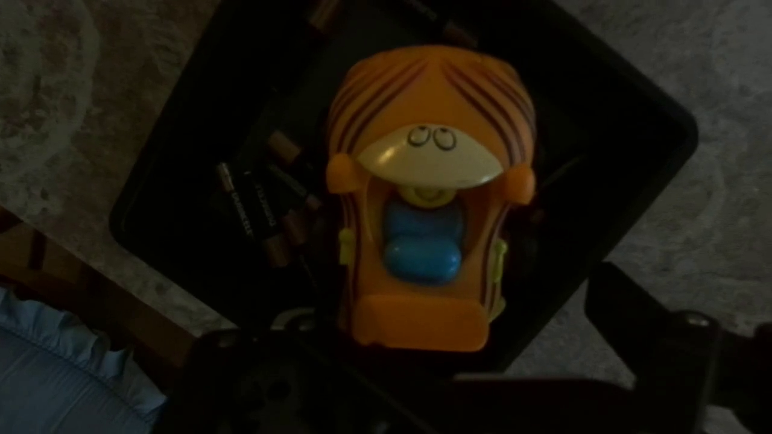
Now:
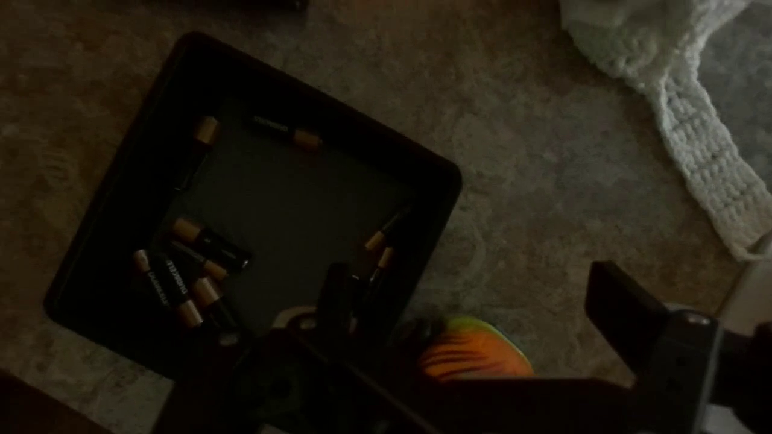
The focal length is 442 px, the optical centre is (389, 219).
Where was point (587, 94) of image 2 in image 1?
out of view
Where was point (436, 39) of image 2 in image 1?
out of view
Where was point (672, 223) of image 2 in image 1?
out of view
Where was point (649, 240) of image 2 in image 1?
out of view
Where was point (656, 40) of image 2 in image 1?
out of view
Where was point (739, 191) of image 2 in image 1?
out of view
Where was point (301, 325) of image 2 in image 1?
on the gripper
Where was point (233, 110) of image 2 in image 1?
out of view
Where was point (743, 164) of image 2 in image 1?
out of view
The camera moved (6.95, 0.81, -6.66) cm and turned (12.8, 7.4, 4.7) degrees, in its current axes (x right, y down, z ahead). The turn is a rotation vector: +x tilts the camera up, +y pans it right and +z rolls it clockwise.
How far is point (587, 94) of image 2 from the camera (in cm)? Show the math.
In image 1: out of view, so can't triangulate
Estimated depth ≈ 30.5 cm
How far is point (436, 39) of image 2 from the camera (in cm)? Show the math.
In image 1: out of view, so can't triangulate
Estimated depth ≈ 29.6 cm
